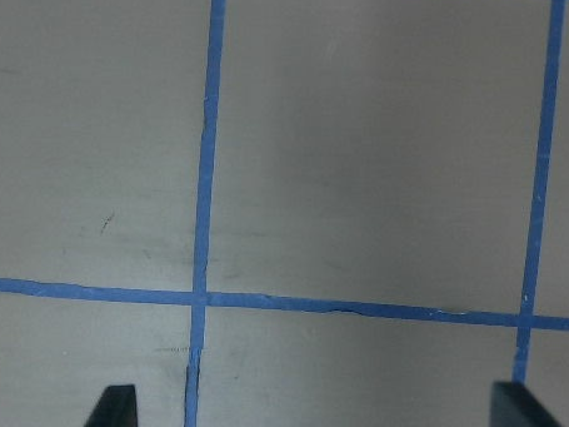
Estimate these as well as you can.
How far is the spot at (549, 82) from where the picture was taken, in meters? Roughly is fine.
0.42 meters or so.
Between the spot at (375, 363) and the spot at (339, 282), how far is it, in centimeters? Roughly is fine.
Best guess: 7 centimeters.
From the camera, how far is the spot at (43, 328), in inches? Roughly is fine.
Depth: 17 inches.
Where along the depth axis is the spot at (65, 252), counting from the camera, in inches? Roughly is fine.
Maybe 17 inches.
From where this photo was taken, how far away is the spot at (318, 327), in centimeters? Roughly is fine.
Depth: 43 centimeters.
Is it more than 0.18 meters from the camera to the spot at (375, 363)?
Yes
